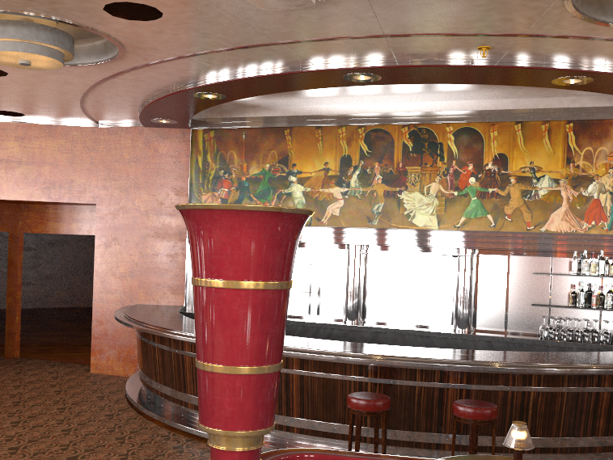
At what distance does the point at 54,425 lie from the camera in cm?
723

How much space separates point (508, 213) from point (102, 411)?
5.30 metres

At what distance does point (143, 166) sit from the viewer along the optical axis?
10.1m

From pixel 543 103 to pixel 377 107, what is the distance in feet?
6.55

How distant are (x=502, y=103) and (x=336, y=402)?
4.41 m

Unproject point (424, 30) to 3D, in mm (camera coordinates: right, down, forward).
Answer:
(894, -1507, 5513)

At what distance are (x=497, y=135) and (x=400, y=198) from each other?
139 centimetres

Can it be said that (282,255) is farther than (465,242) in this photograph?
No

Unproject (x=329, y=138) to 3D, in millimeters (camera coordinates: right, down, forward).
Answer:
(302, -1199, 9506)

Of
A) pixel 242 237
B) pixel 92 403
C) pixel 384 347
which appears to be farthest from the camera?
pixel 92 403

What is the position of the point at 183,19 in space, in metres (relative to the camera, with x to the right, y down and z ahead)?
(-0.92, -1.58, 5.45)

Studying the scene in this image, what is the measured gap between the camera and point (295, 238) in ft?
6.40

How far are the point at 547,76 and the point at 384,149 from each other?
3.00 metres

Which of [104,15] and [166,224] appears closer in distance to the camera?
[104,15]

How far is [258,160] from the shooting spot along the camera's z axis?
9.83 meters

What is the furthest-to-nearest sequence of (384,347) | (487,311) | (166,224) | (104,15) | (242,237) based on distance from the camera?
(166,224)
(487,311)
(384,347)
(104,15)
(242,237)

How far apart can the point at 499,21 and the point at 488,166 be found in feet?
12.3

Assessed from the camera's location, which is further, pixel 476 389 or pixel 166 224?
pixel 166 224

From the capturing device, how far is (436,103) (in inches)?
354

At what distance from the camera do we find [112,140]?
10.3 metres

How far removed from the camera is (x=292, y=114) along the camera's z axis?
31.6ft

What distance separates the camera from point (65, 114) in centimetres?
968

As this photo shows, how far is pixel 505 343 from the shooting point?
8.45 metres
